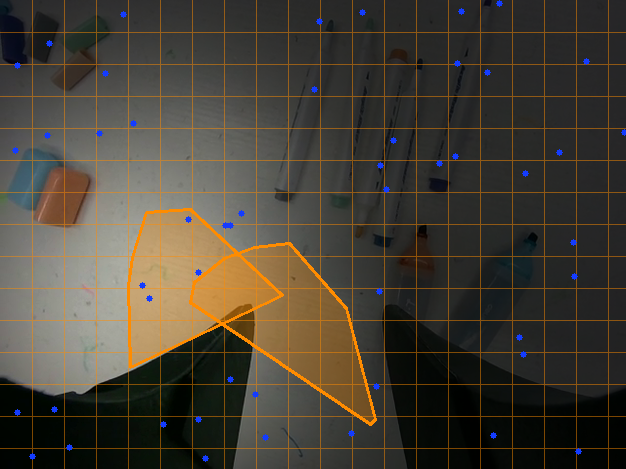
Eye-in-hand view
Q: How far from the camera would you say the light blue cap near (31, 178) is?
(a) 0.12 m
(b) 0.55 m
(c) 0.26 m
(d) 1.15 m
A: c
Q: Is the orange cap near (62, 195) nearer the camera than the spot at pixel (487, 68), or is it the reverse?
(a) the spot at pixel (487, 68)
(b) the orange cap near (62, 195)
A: a
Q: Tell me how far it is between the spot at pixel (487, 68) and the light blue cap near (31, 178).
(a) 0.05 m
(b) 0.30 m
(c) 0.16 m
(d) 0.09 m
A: b
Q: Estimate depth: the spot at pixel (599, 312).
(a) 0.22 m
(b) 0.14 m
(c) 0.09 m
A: a
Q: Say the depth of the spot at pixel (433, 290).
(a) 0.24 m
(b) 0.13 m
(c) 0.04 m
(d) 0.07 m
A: a
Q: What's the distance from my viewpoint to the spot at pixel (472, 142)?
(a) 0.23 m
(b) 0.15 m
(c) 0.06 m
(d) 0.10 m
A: a
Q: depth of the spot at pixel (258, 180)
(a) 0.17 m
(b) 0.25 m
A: b
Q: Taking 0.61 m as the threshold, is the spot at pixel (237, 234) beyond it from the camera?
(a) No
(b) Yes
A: a
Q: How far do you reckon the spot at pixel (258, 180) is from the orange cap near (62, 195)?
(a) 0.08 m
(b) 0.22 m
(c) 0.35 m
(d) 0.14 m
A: d
